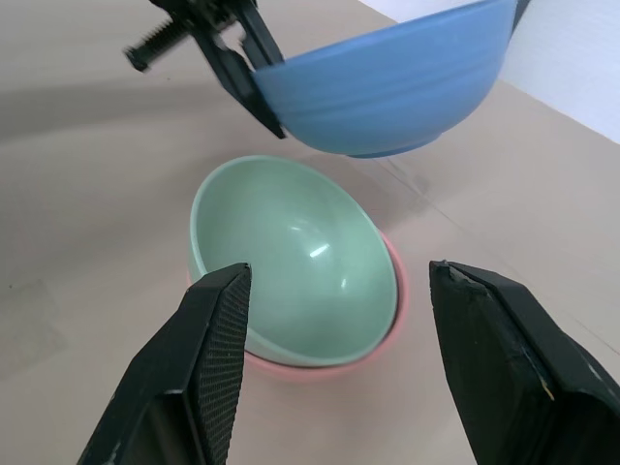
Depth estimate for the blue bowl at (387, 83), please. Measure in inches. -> Around 6.5 in
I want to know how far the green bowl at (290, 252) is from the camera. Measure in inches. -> Around 10.2 in
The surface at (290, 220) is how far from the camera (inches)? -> Around 10.5 in
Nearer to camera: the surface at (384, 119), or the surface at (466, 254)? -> The surface at (384, 119)
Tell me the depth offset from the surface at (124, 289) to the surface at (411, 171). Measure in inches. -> Around 6.0 in
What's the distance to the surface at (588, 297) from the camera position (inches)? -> Around 13.7 in
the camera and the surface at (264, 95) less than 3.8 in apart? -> No
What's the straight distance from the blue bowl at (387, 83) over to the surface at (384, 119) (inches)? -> Around 0.7 in
